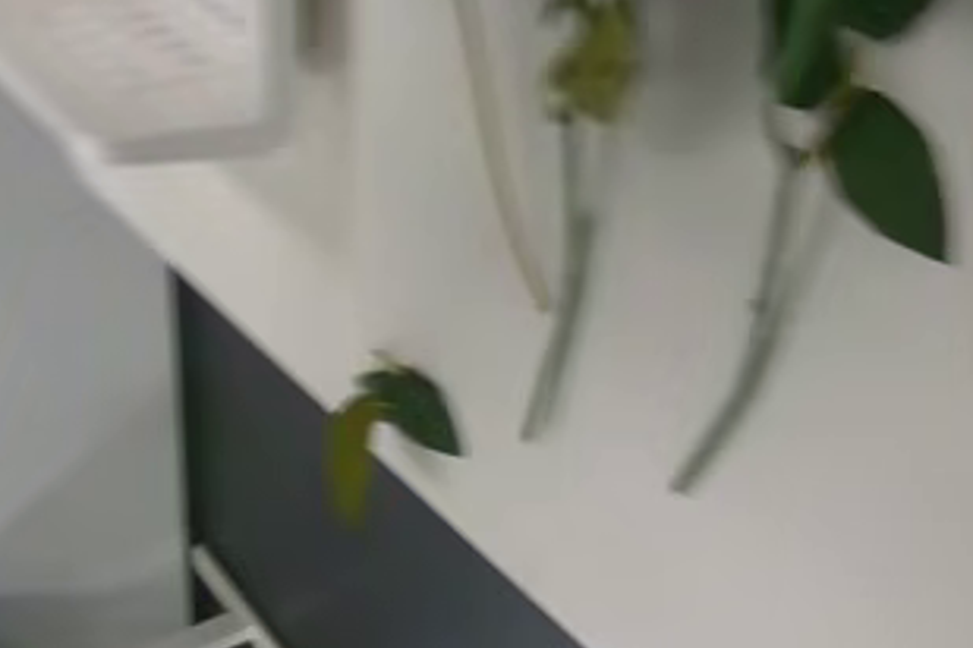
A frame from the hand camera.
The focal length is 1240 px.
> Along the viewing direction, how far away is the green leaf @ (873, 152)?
Seen from the camera, the green leaf @ (873, 152) lies at a depth of 37.8 cm.
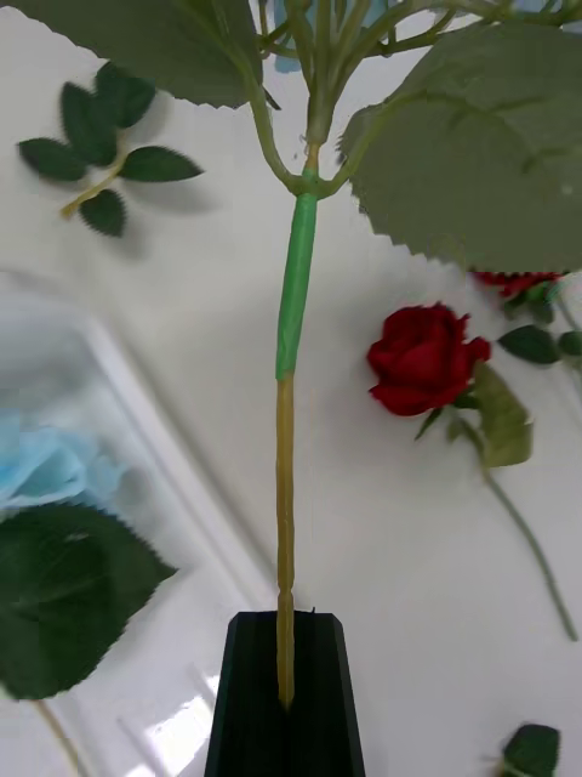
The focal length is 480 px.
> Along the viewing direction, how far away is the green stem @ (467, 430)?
Seen from the camera, the green stem @ (467, 430) lies at a depth of 38.8 cm.
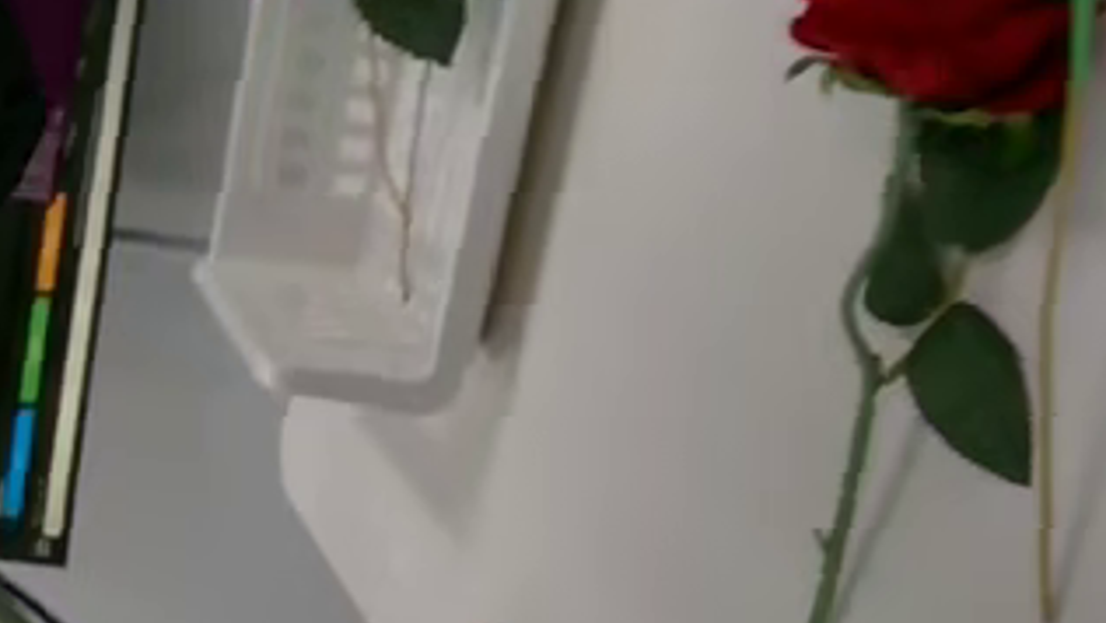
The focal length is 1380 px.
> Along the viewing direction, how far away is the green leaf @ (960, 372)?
Seen from the camera, the green leaf @ (960, 372) lies at a depth of 38.5 cm.
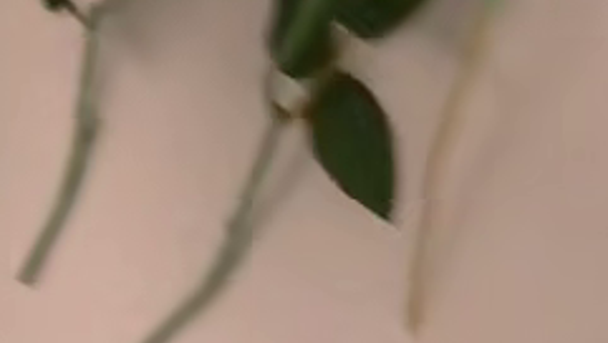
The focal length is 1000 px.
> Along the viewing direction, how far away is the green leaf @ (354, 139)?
Seen from the camera, the green leaf @ (354, 139) lies at a depth of 37.3 cm.
